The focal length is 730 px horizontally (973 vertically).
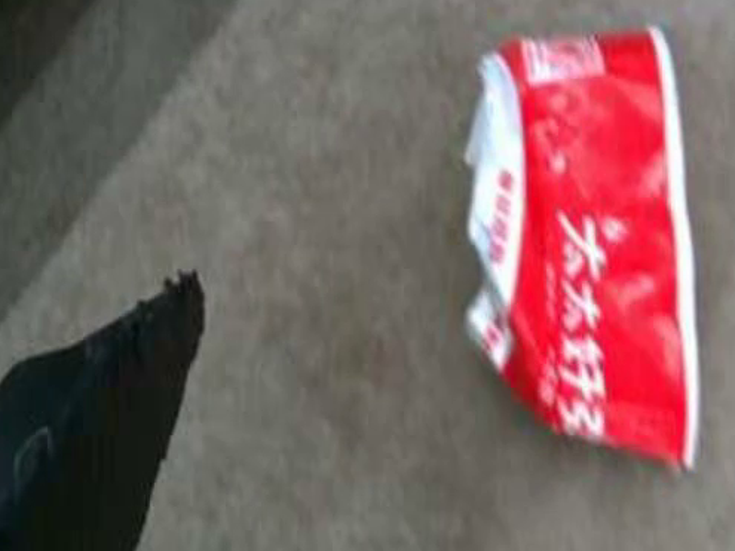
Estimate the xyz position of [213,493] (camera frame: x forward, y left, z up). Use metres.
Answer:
(0.391, 0.081, -0.087)

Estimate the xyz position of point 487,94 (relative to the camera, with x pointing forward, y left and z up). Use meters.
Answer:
(0.308, -0.053, 0.059)

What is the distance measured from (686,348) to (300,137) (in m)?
0.241

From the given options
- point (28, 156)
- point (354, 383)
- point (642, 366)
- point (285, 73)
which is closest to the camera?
point (642, 366)

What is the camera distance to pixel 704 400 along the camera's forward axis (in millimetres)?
292

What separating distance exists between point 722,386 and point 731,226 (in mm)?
56

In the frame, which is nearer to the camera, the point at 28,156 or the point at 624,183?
the point at 624,183

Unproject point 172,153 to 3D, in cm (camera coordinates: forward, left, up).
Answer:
(47.3, 12.2, 5.8)

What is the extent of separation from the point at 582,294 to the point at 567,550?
0.083 metres

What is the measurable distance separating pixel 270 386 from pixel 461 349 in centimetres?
10.9

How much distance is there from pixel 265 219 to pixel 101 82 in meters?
0.170

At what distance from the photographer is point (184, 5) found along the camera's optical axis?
50.8 centimetres

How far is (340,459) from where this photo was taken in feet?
1.199

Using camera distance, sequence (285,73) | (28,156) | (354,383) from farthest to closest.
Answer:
1. (28,156)
2. (285,73)
3. (354,383)

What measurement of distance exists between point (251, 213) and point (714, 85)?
0.850 feet

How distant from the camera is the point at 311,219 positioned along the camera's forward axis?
0.415 m

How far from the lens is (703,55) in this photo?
33.5 centimetres

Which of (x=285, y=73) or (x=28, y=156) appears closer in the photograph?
(x=285, y=73)

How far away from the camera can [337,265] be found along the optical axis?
1.307 ft

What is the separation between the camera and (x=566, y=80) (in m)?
0.336

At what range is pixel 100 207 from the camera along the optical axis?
483 millimetres

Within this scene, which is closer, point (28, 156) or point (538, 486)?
point (538, 486)

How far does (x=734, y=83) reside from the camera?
0.324 metres
